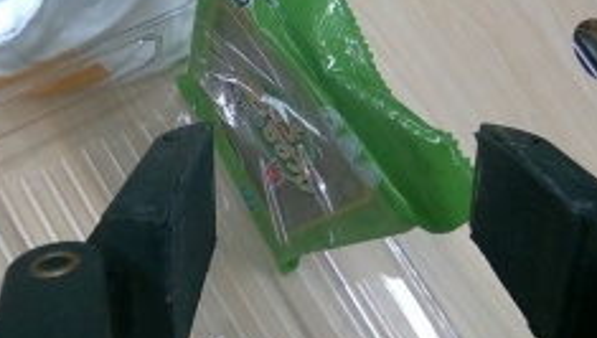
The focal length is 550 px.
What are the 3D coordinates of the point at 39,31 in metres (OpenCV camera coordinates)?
(-0.089, -0.047, 0.187)

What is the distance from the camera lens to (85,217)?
268mm

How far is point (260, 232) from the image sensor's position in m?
0.289

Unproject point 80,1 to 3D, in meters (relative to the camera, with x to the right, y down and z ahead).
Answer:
(-0.080, -0.062, 0.198)

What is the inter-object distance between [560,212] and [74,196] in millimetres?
242

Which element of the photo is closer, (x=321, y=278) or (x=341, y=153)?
(x=341, y=153)

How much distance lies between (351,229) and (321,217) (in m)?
0.019

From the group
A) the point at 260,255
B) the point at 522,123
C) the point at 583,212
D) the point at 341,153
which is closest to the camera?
the point at 583,212

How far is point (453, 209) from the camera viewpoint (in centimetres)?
15.1

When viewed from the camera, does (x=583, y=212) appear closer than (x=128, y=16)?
Yes

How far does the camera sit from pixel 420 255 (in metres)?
0.310

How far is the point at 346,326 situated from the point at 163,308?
9.07 inches

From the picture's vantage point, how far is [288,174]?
22.3 centimetres

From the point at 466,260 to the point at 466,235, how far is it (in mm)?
14

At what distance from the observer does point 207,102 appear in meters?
0.266

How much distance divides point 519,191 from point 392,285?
8.78 inches

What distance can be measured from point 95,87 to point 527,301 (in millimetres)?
247

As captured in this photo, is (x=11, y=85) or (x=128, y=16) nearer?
(x=128, y=16)

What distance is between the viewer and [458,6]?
1.168 ft

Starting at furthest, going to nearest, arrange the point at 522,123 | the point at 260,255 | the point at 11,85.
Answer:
the point at 522,123 → the point at 260,255 → the point at 11,85

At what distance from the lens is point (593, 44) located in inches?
15.28

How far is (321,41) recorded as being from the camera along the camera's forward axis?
16.0cm

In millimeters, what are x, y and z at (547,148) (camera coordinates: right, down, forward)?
(40, -3, 90)
